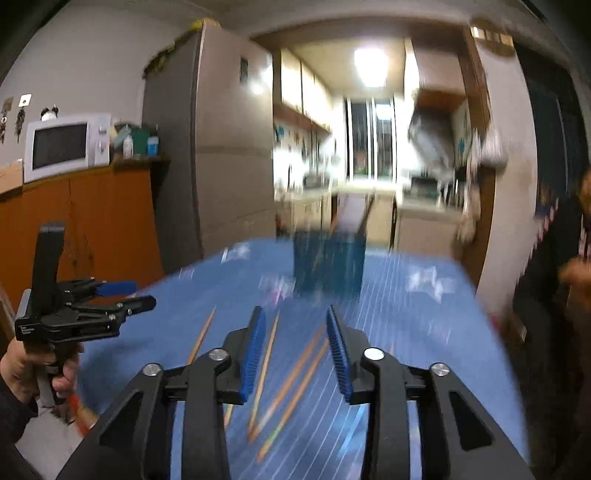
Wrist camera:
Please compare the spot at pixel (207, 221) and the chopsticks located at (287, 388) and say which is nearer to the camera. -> chopsticks located at (287, 388)
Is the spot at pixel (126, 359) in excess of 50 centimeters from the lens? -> No
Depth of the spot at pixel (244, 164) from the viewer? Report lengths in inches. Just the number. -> 41.6
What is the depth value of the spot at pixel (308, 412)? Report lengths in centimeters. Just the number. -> 21.2
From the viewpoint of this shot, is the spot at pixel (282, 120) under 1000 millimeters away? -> No
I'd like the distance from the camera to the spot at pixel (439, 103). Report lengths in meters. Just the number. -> 1.255
